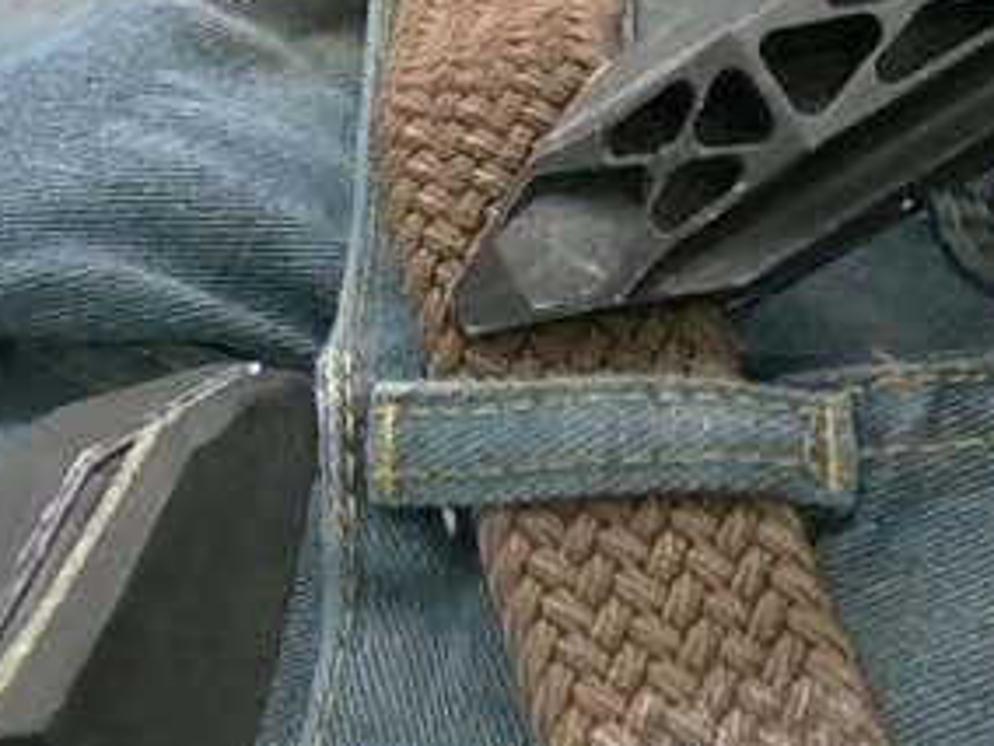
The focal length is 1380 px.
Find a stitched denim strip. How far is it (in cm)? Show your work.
Location: (512, 439)
Edge pixels: (369, 441), (855, 445)
Apparent size = sqrt((855 - 369)**2 + (445 - 441)**2) = 486 px
True size ~ 4.3 cm
Depth = focal length * true size / apparent size = 1380 * 4.3 / 486 = 12.2 cm
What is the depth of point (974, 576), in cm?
13.6
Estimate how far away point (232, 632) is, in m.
0.08
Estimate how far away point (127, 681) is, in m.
0.07
